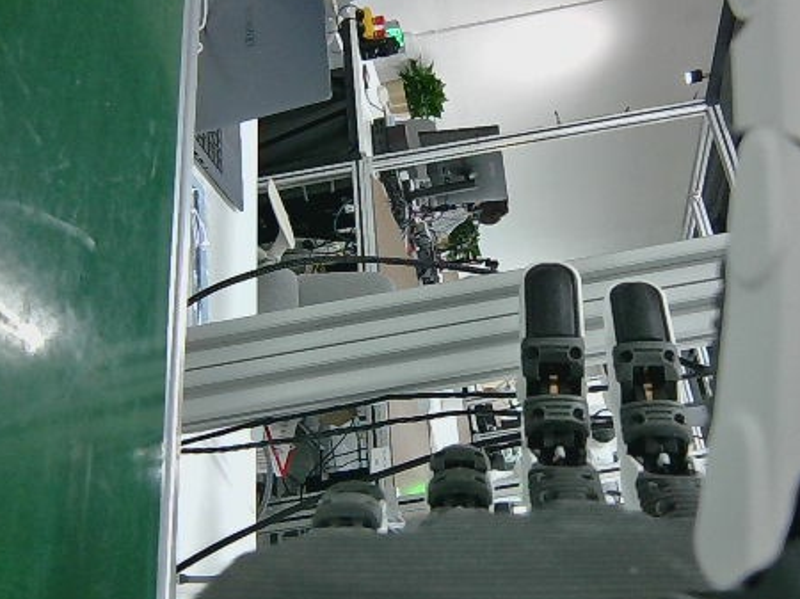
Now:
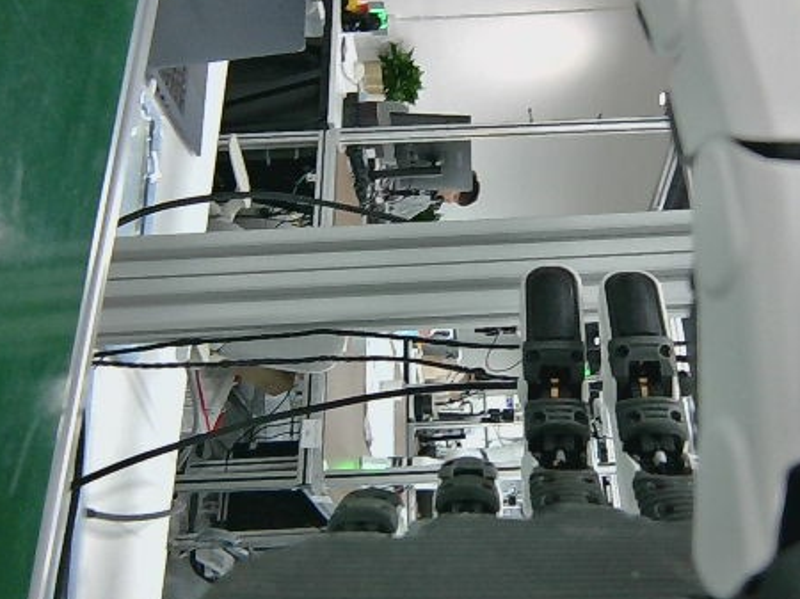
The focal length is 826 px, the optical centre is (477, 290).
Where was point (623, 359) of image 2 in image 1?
moved
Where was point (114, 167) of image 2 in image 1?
[179, 279]
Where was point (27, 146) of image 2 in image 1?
[101, 286]
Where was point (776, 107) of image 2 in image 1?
moved
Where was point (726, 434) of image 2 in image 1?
on the gripper
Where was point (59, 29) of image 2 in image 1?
[114, 164]
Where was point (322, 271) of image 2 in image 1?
[384, 338]
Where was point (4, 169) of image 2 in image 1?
[83, 316]
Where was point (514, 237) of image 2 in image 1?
hidden
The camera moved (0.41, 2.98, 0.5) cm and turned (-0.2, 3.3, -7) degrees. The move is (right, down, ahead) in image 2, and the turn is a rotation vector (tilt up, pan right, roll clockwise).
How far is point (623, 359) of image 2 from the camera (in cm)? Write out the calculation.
Match in image 1: it moved, so can't triangulate
Estimated depth ≈ 24.3 cm
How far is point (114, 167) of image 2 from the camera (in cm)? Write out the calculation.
Match in image 1: (179, 279)
Lens distortion: small
With the camera's turn undone = (179, 279) rotated by (0.2, -3.3, 7) degrees = (128, 236)
Disparity in y = 236 − 167 = 69 px
Pixels from centre = 236 − 290 = -54 px
Depth = (focal length × move down − pixels from centre × move ahead) ÷ disparity = (826 × 2.98 − (-54) × 0.5) ÷ 69 = (2461.48 − (-27)) ÷ 69 = 2488.48 ÷ 69 = 36.1 cm
